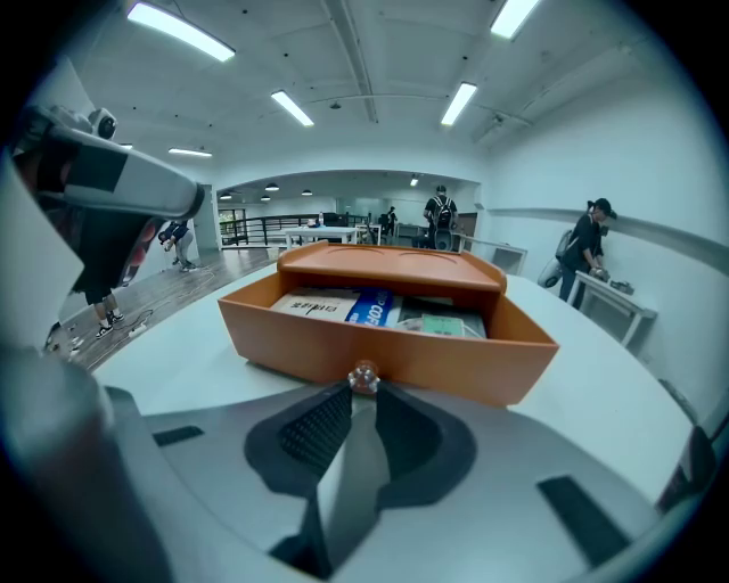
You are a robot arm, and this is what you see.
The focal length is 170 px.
Operator: Of the two, the surface at x=384, y=141 and the surface at x=369, y=334, which is closest to the camera?
a: the surface at x=369, y=334
b: the surface at x=384, y=141
Robot: a: the surface at x=369, y=334
Operator: Please tell me whether the surface at x=473, y=262 or the shallow orange drawer @ x=400, y=358 is farther from the camera.
a: the shallow orange drawer @ x=400, y=358
b: the surface at x=473, y=262
Robot: b: the surface at x=473, y=262
Operator: Need depth of the surface at x=259, y=267 from the camera.
a: 300 centimetres
b: 106 centimetres
c: 504 centimetres
d: 179 centimetres
Robot: a: 300 centimetres
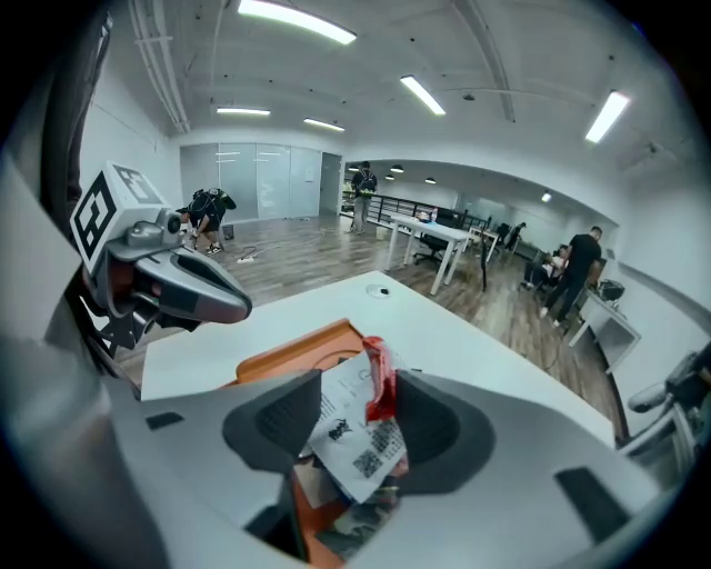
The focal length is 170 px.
Operator: Of the two, the surface at x=287, y=261 and the surface at x=302, y=216, which is closest to the camera?
a: the surface at x=302, y=216
b: the surface at x=287, y=261
Robot: b: the surface at x=287, y=261
Operator: Please tell me whether the white printed packet @ x=357, y=440 or the surface at x=477, y=368 is farther from the camera.
a: the surface at x=477, y=368
b: the white printed packet @ x=357, y=440
Robot: a: the surface at x=477, y=368
Operator: Need depth of the surface at x=389, y=263 from the camera.
a: 228 centimetres
b: 2107 centimetres
c: 479 centimetres
d: 1004 centimetres
Robot: a: 228 centimetres
